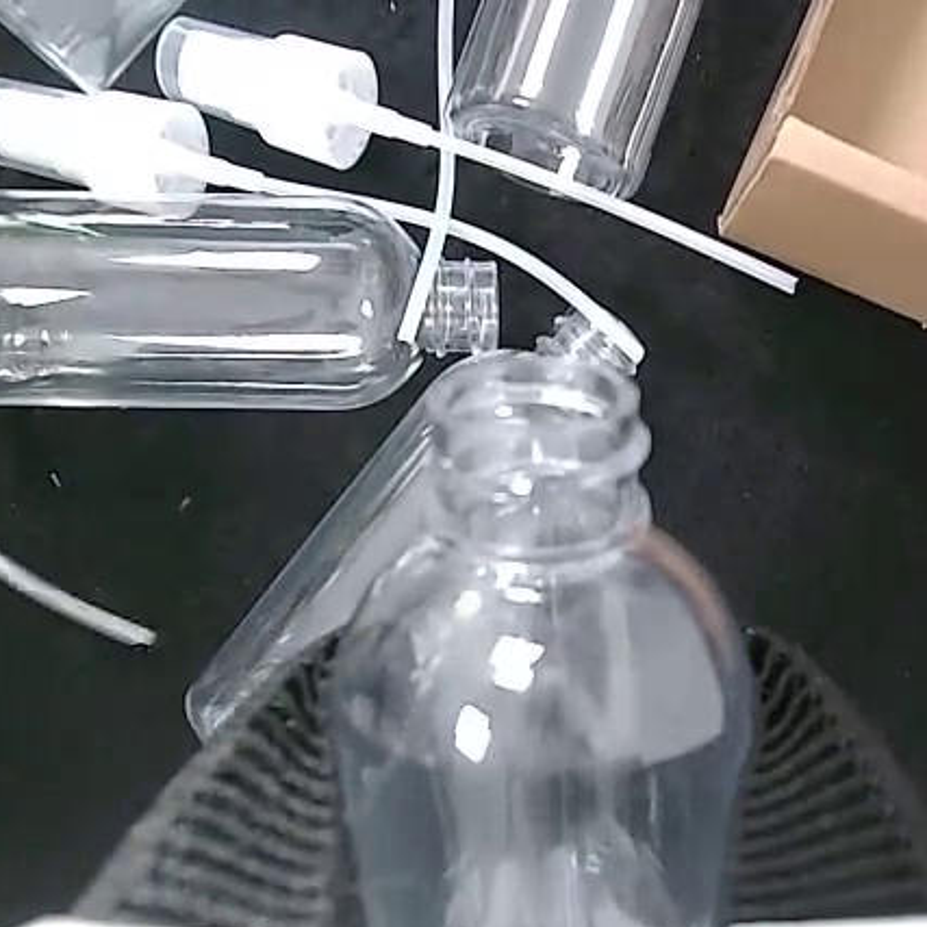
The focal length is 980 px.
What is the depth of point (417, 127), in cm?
21.0
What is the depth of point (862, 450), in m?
0.223
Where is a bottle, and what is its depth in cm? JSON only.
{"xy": [29, 298], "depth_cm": 19.1}
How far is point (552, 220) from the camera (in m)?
0.220
